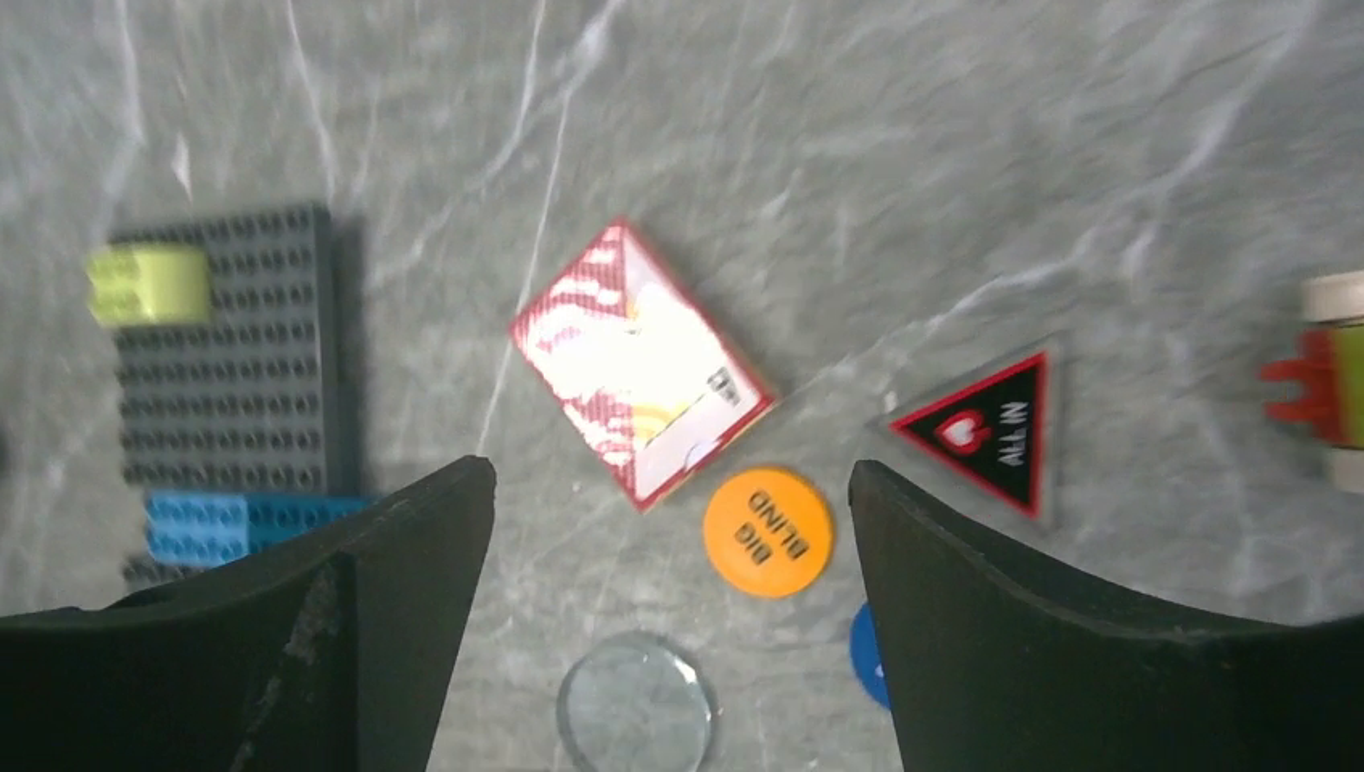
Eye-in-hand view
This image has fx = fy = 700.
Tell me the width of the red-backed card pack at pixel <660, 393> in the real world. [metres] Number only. 0.064
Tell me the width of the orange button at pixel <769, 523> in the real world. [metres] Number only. 0.048
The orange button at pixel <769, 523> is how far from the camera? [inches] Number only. 10.3
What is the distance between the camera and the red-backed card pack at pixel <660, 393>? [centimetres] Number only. 25.4
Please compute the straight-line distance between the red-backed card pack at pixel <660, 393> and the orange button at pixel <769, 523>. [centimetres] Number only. 6.4
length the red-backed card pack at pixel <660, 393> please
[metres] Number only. 0.090
